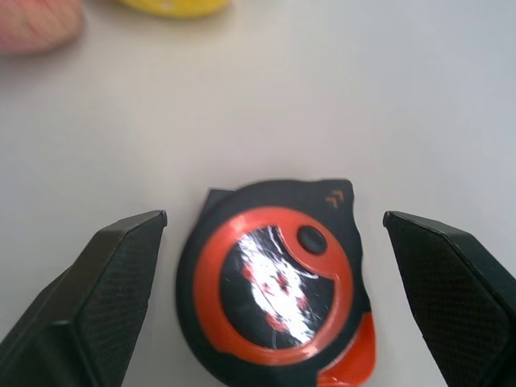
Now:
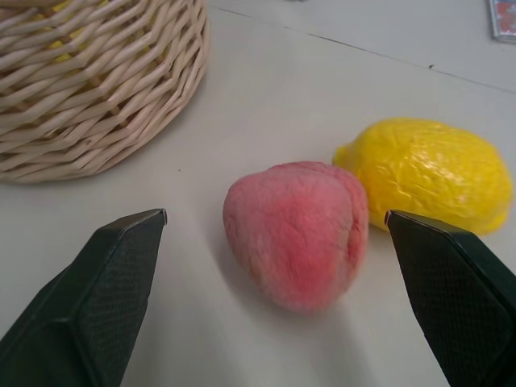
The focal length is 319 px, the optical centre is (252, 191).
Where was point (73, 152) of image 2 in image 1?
out of view
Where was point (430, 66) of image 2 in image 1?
out of view
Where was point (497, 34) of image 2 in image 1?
out of view
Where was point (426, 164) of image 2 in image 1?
out of view
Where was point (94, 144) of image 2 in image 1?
out of view
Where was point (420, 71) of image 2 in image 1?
out of view
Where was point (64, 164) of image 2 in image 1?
out of view
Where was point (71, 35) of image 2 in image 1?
out of view
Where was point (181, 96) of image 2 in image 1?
out of view
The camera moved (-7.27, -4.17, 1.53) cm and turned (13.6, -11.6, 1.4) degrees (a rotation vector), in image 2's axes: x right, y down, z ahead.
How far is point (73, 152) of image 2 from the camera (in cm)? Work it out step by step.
Match in image 1: out of view, so can't triangulate
Estimated depth: about 15.4 cm
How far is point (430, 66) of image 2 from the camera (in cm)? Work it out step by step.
Match in image 1: out of view, so can't triangulate
Estimated depth: about 24.8 cm
